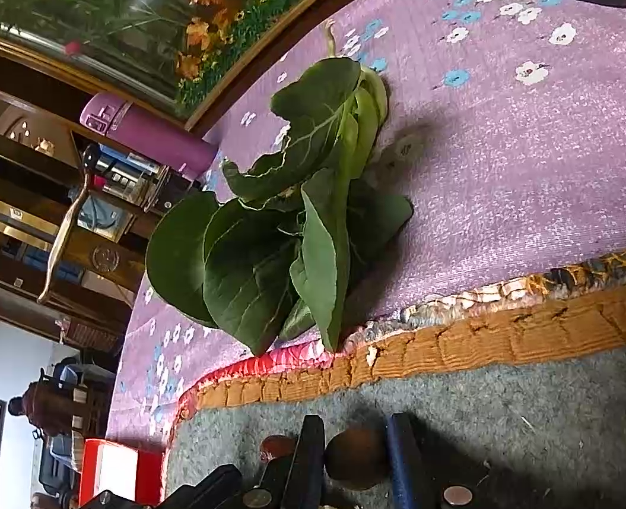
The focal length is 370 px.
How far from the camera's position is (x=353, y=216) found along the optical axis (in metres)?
0.16

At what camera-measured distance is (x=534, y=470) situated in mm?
73

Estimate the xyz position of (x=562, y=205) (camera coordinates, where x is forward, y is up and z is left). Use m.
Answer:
(0.102, 0.021, -0.082)

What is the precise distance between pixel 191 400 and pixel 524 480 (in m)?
0.21

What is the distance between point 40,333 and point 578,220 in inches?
220.25

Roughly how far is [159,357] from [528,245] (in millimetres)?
365

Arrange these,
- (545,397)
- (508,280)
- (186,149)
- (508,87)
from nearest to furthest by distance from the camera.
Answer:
(545,397) → (508,280) → (508,87) → (186,149)

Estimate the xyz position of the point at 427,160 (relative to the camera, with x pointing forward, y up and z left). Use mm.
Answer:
(171, 49, -55)

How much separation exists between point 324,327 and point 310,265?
0.02 m

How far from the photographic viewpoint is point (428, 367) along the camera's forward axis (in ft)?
0.36

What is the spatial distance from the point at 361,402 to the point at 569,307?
8.1 cm

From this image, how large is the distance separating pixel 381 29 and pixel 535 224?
30.3 centimetres

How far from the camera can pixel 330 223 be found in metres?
0.12

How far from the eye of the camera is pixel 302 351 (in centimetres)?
16.1

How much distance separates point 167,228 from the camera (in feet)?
0.59

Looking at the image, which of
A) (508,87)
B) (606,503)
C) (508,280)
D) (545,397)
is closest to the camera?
(606,503)

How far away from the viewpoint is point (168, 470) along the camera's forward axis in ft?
0.73

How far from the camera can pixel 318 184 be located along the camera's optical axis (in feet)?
0.43

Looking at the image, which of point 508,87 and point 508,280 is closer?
point 508,280

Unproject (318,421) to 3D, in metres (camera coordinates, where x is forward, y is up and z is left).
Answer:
(0.109, -0.053, -0.001)

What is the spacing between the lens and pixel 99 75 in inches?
46.81

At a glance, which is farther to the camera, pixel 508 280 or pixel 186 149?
pixel 186 149

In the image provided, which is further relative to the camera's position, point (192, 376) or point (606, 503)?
point (192, 376)
